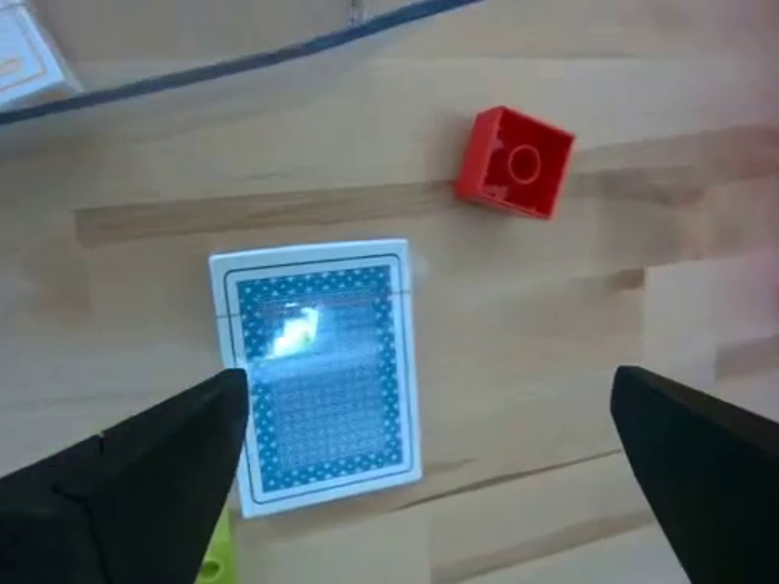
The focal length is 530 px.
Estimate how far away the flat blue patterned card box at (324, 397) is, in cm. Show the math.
Actual size ≈ 9.1 cm
Opposite edges: (307, 245), (337, 499)
Size in pixels = √((337 - 307)² + (499 - 245)²) = 256 px
Distance = focal length · actual size / size in pixels = 530 · 9.1 / 256 = 18.8 cm
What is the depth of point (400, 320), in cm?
18.3
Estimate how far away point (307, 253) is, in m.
0.171
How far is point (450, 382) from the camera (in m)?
0.215
